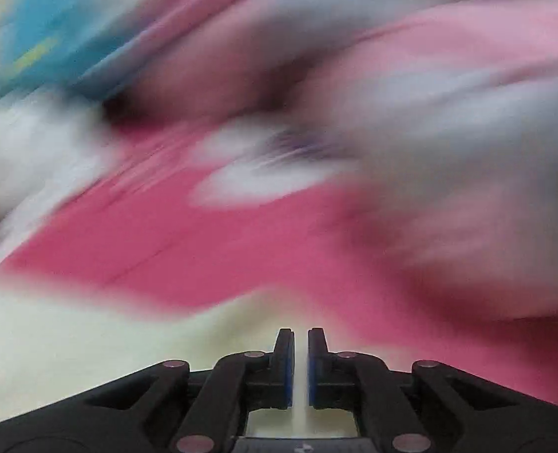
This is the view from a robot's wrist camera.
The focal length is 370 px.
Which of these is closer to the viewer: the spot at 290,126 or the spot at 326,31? The spot at 326,31
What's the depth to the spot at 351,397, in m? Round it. About 0.09 meters
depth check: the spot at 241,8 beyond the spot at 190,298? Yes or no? Yes
